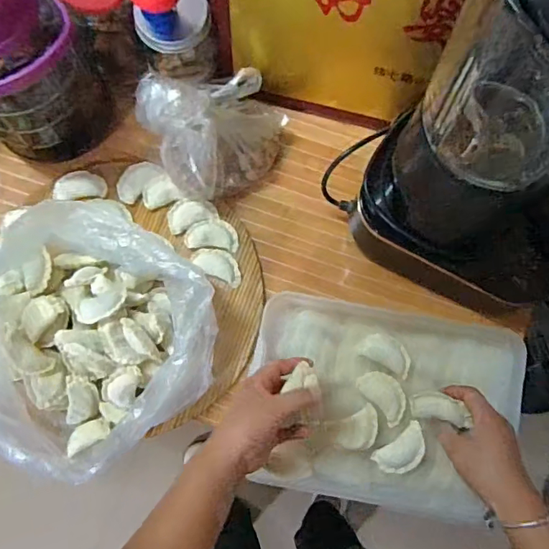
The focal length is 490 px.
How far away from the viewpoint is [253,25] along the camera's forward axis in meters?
0.652

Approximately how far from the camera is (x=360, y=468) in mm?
565

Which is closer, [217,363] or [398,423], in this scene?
[398,423]

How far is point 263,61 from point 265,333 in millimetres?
361

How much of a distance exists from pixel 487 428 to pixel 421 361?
12.3 centimetres

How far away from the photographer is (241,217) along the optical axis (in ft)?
2.166

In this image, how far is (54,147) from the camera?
2.173 ft

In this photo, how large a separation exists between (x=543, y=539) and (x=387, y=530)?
35.75 inches

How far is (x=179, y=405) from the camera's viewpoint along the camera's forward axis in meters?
0.547

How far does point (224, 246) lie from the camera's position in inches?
25.07

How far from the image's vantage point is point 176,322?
0.530 m

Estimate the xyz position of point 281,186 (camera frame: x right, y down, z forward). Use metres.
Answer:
(0.010, -0.119, 0.683)

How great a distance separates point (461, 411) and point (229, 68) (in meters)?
0.511

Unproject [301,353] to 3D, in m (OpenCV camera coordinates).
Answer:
(0.034, 0.098, 0.588)

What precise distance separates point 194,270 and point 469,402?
12.88 inches

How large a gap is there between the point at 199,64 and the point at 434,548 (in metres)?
1.200

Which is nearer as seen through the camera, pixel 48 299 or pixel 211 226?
pixel 48 299

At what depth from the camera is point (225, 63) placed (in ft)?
2.149

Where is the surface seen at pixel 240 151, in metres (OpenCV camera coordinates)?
(-0.042, -0.152, 0.631)

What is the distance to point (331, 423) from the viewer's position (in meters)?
0.550
